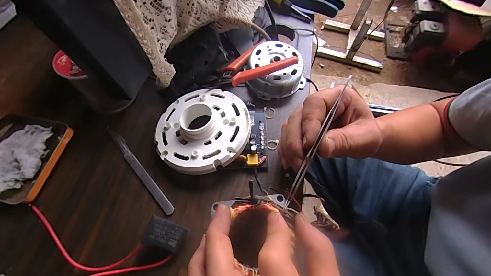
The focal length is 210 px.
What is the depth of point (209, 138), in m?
0.237
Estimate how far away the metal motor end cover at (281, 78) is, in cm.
29.5
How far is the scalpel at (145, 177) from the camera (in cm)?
24.5
